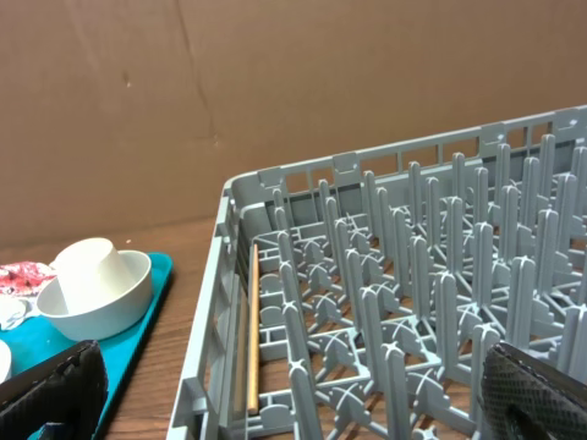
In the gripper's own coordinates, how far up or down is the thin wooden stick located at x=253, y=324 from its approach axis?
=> Down: 165 mm.
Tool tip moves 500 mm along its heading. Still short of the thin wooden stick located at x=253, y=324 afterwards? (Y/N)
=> N.
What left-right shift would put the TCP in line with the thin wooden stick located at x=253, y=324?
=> Left: 36 mm.
